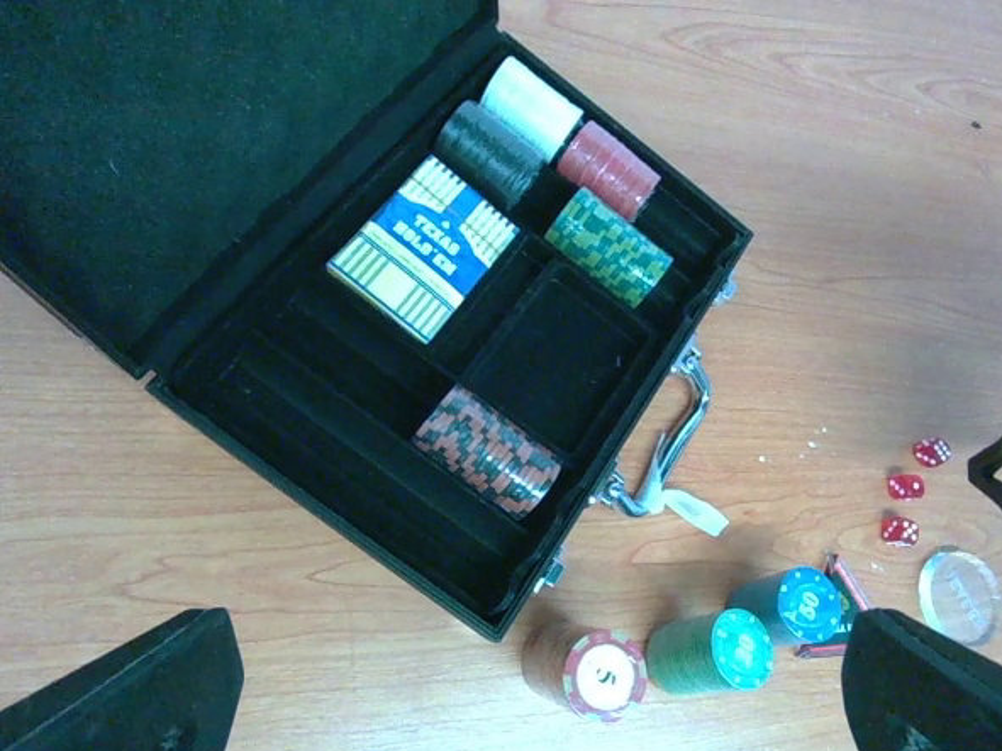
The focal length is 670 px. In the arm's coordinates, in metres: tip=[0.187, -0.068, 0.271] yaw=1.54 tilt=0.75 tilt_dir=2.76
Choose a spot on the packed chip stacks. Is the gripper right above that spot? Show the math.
Packed chip stacks: at (602, 246)
Going straight down, the gripper lands at: (385, 603)
Error right in the picture ≈ 0.104 m
Error up in the picture ≈ 0.194 m
Picture right, in the arm's axes = (cos(yaw), sin(yaw)) = (cos(1.54), sin(1.54)) = (0.031, 1.000)
Picture up, in the arm's axes = (-sin(yaw), cos(yaw)) = (-1.000, 0.031)
Move = error right × picture right + error up × picture up = 0.104 × (0.031, 1.000) + 0.194 × (-1.000, 0.031) = (-0.191, 0.110) m
Target = tip + move = (0.187, -0.068) + (-0.191, 0.110) = (-0.004, 0.042) m
Distance to move = √((-0.191)² + 0.110²) = 0.220 m
Lined up (within 0.02 m)? 0.220 ≥ 0.02, so no
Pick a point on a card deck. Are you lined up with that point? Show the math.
Card deck: at (421, 248)
Going straight down, the gripper lands at: (385, 603)
Error right in the picture ≈ 0.004 m
Error up in the picture ≈ 0.184 m
Picture right, in the arm's axes = (cos(yaw), sin(yaw)) = (cos(1.54), sin(1.54)) = (0.031, 1.000)
Picture up, in the arm's axes = (-sin(yaw), cos(yaw)) = (-1.000, 0.031)
Move = error right × picture right + error up × picture up = 0.004 × (0.031, 1.000) + 0.184 × (-1.000, 0.031) = (-0.184, 0.010) m
Target = tip + move = (0.187, -0.068) + (-0.184, 0.010) = (0.003, -0.058) m
Distance to move = √((-0.184)² + 0.010²) = 0.184 m
Lined up (within 0.02 m)? 0.184 ≥ 0.02, so no
